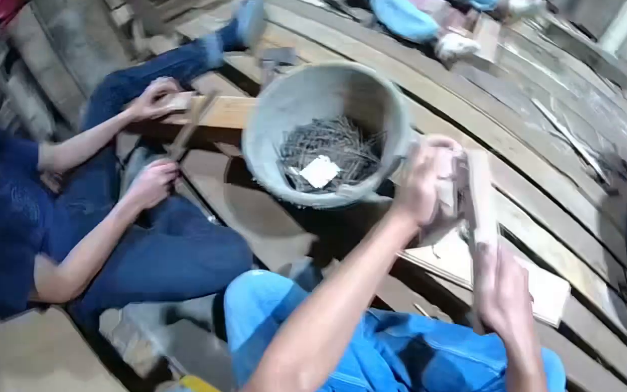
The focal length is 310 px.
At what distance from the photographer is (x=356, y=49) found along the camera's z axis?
2.691ft

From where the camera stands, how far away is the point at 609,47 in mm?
885

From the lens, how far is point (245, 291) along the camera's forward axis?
43.7cm

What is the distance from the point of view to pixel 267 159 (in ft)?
1.882

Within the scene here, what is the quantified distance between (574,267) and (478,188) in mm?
477

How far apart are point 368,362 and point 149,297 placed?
480 mm

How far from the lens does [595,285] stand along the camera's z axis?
1.598 ft

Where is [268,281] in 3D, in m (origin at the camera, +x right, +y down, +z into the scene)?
(-0.072, 0.130, 0.464)

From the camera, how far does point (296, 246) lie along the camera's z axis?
0.662 m

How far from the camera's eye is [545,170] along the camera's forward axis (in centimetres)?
62.7

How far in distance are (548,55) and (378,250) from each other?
1222 mm

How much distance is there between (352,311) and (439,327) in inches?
10.87

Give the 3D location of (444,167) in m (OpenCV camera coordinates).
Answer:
(0.168, -0.039, 0.376)

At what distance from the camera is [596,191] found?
1.906ft

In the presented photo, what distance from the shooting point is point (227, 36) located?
34.20 inches

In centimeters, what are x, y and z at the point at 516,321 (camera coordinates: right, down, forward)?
(21.0, 13.4, 25.6)
